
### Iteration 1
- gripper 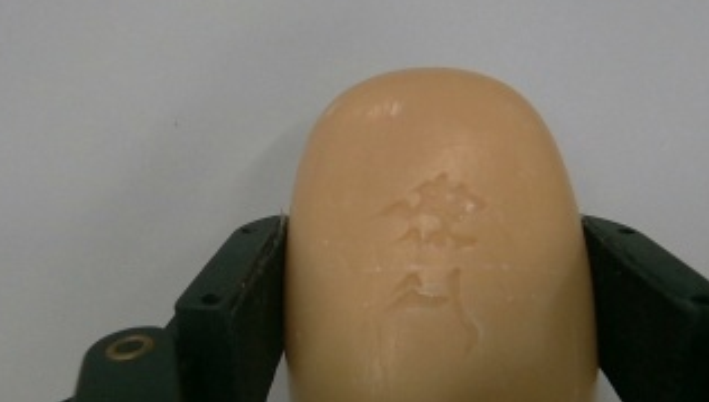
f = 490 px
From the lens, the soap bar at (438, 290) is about 7.5 centimetres away.
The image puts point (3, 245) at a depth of 13.8 centimetres.
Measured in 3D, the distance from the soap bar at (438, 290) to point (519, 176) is 2.5 centimetres.

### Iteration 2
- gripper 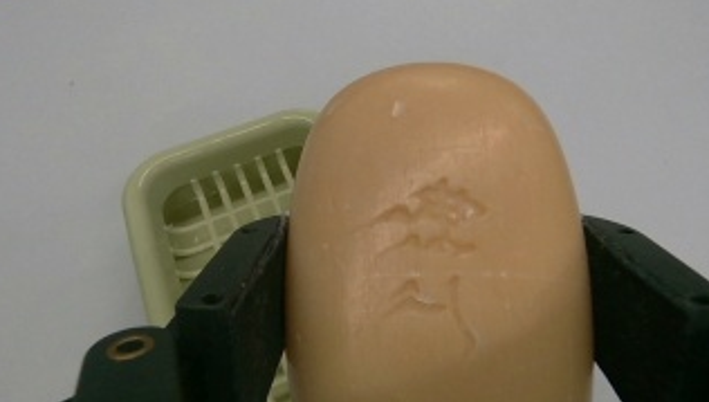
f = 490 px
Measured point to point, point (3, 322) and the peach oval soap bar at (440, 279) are 18.9 centimetres apart.
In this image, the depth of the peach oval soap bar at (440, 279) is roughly 7.6 centimetres.
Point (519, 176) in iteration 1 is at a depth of 8.2 centimetres.
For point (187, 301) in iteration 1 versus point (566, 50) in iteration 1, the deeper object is point (566, 50) in iteration 1.
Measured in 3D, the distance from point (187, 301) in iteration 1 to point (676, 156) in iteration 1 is 13.4 centimetres.
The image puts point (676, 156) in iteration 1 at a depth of 13.3 centimetres.
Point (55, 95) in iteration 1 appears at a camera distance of 15.7 centimetres.
